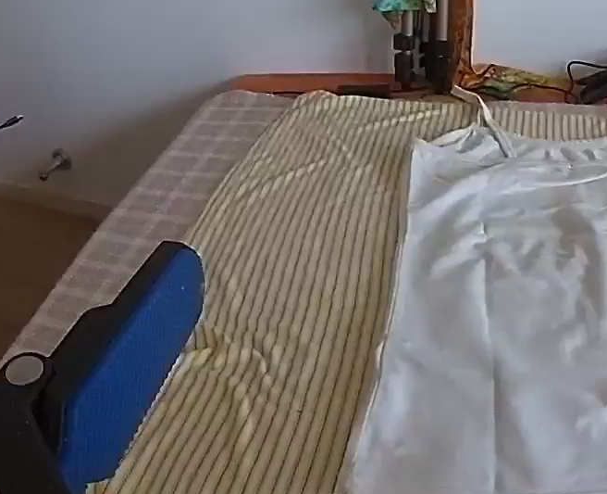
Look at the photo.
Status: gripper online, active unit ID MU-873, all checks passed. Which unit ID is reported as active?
The active unit ID is MU-873.
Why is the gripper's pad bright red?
It's blue, not red.
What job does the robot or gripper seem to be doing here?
Probably handling or folding cloth.
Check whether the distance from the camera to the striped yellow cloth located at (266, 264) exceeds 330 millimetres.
yes
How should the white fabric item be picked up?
Pinch it gently by an edge and lift slowly so it doesn't bunch up or snag.
